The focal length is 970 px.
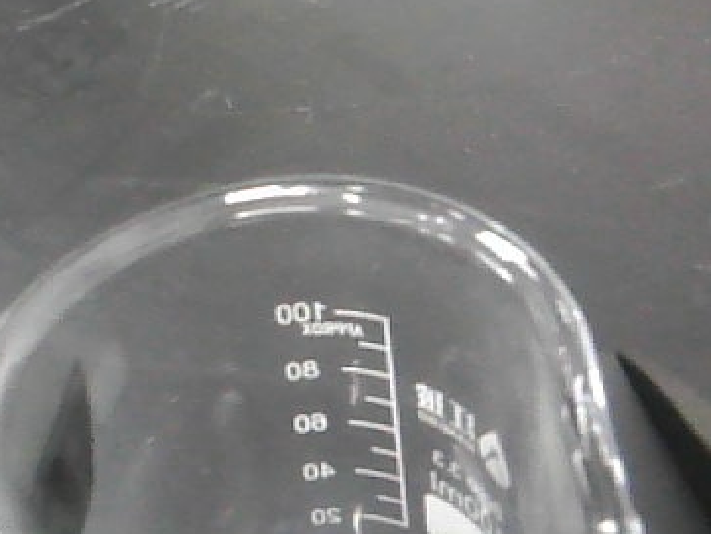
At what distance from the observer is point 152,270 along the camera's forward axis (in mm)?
122

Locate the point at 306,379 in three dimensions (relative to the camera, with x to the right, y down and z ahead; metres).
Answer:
(-0.007, 0.016, 0.140)

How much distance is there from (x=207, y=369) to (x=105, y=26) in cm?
28.8

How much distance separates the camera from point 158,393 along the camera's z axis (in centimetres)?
12.9

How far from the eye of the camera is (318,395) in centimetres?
14.1

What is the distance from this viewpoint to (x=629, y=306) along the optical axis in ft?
0.728

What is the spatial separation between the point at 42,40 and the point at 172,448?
29.5 centimetres

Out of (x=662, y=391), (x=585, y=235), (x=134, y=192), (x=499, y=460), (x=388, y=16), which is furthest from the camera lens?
(x=388, y=16)

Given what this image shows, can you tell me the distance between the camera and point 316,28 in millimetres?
357

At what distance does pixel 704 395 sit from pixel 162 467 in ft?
0.382

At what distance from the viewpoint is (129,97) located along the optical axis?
33.4 cm

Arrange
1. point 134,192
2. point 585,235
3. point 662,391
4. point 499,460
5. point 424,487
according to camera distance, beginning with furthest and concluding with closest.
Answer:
point 134,192, point 585,235, point 424,487, point 499,460, point 662,391

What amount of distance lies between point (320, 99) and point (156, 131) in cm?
5.5

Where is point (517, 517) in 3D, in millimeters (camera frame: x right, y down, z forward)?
(19, 29, 118)

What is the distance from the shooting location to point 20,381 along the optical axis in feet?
0.330

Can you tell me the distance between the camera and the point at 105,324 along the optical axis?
117mm

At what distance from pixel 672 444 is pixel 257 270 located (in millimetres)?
57

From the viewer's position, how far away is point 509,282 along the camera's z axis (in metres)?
0.120

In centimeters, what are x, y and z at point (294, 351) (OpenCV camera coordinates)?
(-0.9, 1.2, 13.7)

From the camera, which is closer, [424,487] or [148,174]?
[424,487]

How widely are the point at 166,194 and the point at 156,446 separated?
16.2cm

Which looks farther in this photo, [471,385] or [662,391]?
[471,385]

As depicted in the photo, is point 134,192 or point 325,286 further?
point 134,192
